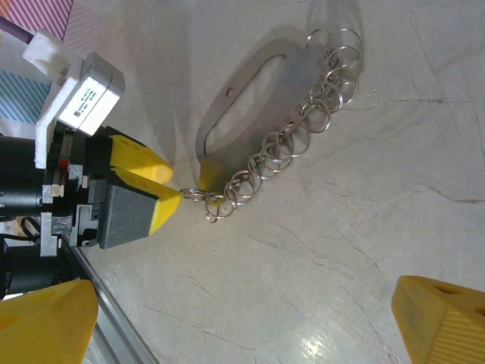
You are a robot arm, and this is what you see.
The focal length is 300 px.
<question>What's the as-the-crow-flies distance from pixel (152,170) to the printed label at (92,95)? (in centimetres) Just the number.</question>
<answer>10.2</answer>
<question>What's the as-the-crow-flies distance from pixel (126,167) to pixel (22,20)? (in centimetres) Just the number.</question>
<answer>50.2</answer>
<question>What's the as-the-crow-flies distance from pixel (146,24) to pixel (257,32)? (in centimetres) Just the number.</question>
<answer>18.6</answer>
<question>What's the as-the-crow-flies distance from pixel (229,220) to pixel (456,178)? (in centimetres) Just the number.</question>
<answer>15.3</answer>
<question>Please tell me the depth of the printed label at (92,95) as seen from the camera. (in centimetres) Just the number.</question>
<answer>18.2</answer>
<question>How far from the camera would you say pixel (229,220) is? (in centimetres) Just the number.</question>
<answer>24.1</answer>
